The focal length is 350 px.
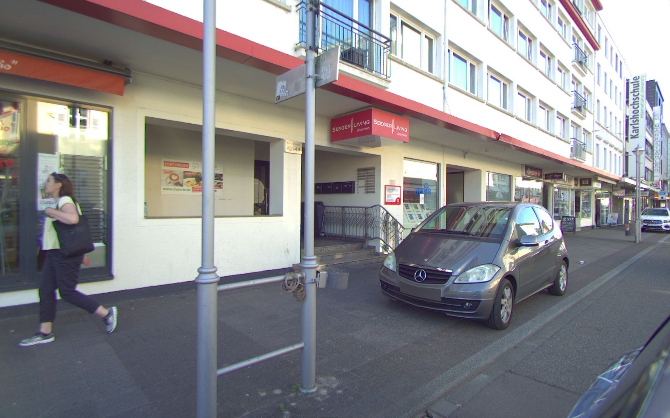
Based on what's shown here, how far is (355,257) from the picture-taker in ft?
27.7

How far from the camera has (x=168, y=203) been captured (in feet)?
24.2

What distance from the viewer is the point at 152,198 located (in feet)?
23.6

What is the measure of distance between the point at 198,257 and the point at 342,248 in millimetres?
3854

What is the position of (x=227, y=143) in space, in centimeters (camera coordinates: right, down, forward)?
(-247, -142, 829)

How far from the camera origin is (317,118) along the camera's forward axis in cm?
277

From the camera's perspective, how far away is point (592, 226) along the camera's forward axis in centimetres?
2448

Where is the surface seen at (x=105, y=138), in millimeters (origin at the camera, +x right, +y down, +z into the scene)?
(-3303, -939, 5086)

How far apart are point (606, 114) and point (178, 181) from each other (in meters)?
32.9

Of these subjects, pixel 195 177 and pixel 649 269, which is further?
pixel 649 269

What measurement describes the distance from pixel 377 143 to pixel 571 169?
50.3 feet

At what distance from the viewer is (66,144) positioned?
4.77 meters

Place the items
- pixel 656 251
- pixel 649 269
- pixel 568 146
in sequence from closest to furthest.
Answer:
1. pixel 649 269
2. pixel 656 251
3. pixel 568 146

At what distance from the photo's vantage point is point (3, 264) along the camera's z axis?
15.9 ft

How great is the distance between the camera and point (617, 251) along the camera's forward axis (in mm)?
11794

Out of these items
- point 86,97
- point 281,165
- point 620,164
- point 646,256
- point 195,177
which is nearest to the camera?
point 86,97

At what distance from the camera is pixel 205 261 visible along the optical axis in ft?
19.4

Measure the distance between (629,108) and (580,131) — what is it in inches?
739

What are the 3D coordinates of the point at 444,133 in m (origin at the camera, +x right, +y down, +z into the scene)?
(3.16, -1.92, 9.60)

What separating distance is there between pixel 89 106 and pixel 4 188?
4.95 ft

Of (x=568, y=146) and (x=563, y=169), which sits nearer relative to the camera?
(x=563, y=169)

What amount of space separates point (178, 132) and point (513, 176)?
13563 mm

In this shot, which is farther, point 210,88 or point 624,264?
point 624,264
